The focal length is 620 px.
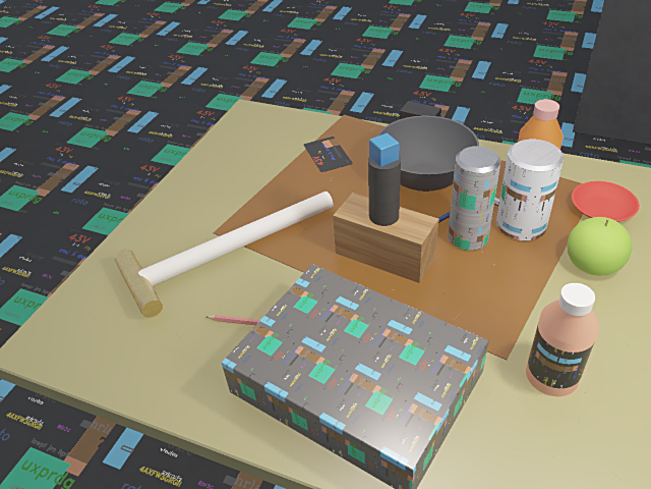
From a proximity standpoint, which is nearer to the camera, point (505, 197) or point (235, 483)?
point (505, 197)

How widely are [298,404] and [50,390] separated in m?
0.31

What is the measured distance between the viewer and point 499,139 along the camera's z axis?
2105mm

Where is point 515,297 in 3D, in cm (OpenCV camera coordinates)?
(23.0, 6.5, 75.1)

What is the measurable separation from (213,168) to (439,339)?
0.51 metres

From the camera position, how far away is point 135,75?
8.536ft

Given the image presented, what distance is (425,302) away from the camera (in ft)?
2.48

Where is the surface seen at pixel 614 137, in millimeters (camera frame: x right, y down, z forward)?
(962, -357, 2056)

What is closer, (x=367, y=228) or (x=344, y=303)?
(x=344, y=303)

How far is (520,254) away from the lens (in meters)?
0.81

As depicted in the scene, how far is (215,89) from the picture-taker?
247.8 centimetres

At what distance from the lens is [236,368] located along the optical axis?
63.3 centimetres

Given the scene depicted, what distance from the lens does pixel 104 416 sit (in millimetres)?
689

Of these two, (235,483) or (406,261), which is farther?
(235,483)

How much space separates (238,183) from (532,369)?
0.52 m

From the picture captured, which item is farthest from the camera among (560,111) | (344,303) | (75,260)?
(560,111)

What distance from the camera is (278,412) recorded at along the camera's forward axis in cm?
63.5

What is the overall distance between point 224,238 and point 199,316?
4.55 inches

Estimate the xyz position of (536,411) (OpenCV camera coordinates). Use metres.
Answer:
(0.218, 0.172, 0.639)

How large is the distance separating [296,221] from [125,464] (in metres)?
0.77

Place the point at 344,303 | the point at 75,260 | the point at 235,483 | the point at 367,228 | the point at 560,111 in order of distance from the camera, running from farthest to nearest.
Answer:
the point at 560,111
the point at 75,260
the point at 235,483
the point at 367,228
the point at 344,303

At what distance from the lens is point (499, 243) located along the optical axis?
0.82m

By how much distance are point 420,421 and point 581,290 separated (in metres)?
0.20
